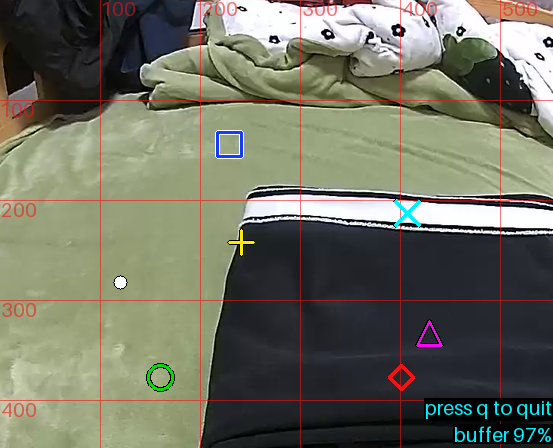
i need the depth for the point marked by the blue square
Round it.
28 inches
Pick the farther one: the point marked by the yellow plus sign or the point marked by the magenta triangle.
the point marked by the yellow plus sign
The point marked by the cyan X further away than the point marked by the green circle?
yes
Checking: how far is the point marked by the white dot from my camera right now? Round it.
17 inches
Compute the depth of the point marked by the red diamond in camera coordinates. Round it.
10 inches
